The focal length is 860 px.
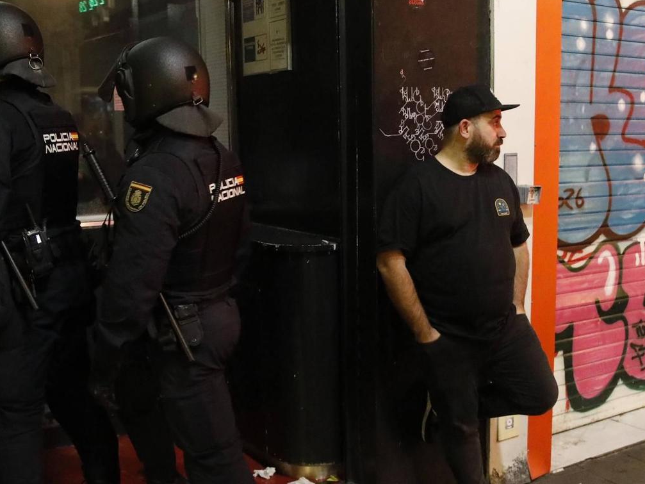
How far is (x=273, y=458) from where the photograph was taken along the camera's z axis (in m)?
4.50

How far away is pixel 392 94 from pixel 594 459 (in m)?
2.59

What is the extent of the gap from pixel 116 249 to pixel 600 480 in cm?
306

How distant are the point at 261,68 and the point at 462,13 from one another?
1.16 m

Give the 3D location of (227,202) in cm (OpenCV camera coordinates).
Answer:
(-35, -15, 328)

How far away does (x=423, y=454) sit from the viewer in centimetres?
422

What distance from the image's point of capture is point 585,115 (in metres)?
4.99

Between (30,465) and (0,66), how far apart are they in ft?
5.13

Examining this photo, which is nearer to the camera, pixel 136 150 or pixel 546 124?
pixel 136 150

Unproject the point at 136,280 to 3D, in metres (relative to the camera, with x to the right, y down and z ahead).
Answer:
(-0.64, 0.13, 3.04)

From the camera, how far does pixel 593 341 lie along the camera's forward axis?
5186 mm

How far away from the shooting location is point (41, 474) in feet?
11.5

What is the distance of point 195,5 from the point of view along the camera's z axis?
16.3ft

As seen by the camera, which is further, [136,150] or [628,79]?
[628,79]

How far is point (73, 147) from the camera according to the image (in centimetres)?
362

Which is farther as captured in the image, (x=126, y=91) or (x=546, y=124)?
(x=546, y=124)

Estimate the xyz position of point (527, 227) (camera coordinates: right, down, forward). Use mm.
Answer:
(1055, -76, 4335)

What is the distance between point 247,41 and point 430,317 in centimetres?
197

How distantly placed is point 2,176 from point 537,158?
2.57m

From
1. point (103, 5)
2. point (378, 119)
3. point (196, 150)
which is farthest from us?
point (103, 5)

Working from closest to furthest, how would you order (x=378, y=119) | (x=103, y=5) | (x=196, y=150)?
(x=196, y=150) → (x=378, y=119) → (x=103, y=5)

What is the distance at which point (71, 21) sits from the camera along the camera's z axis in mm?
4687

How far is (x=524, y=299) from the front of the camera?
4345 millimetres
